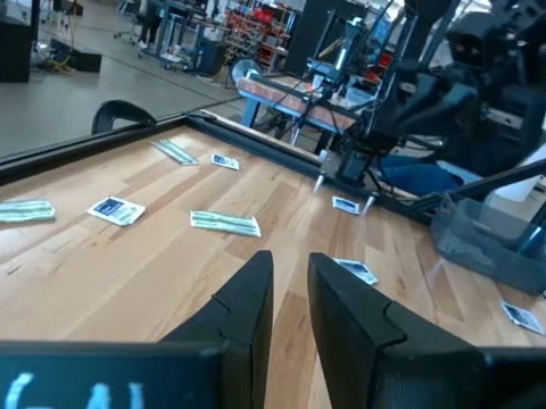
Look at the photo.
Input: I'm wondering how far the surface at [238, 159] is from the surface at [46, 98]. [inches] Roughly is fine.
Output: around 137 in
Input: The surface at [446, 334] is how far from the surface at [154, 368]? [inches] Roughly is fine.
Output: around 2 in
Input: The surface at [46, 98] is how far from the camera? [inches] Roughly is fine.
Output: around 133 in
Input: Could you check which is nearer to the camera, the surface at [154, 368] or the surface at [38, 230]?
Output: the surface at [154, 368]
